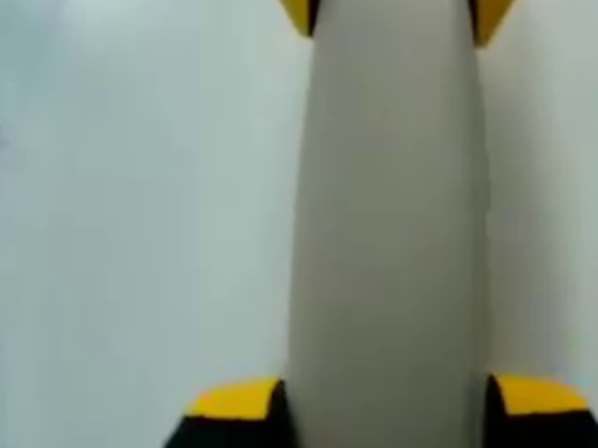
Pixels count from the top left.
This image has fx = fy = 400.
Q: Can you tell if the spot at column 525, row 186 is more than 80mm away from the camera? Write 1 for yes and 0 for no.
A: 1
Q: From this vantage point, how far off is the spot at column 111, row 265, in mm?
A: approx. 178mm
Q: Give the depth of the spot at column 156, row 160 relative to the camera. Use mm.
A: approx. 181mm
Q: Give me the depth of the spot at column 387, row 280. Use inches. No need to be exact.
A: approx. 4in
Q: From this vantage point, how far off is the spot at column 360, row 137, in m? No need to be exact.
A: approx. 0.11m
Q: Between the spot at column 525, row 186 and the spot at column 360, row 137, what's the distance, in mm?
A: approx. 71mm
